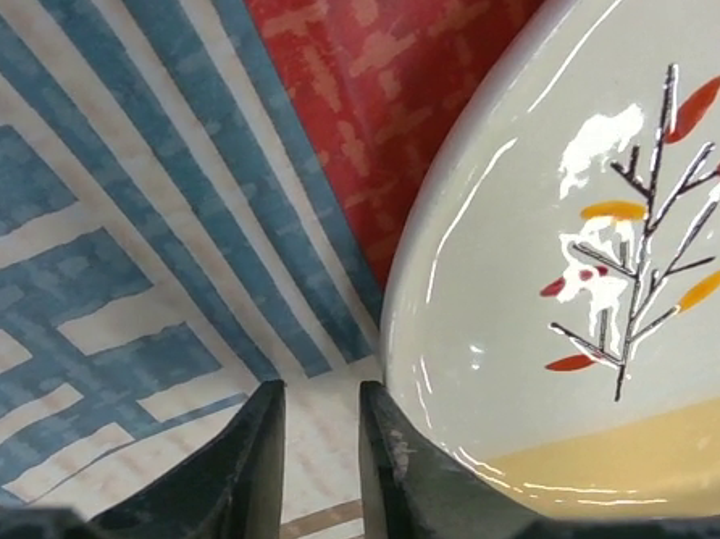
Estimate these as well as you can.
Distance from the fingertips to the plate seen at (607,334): 7.1 centimeters.
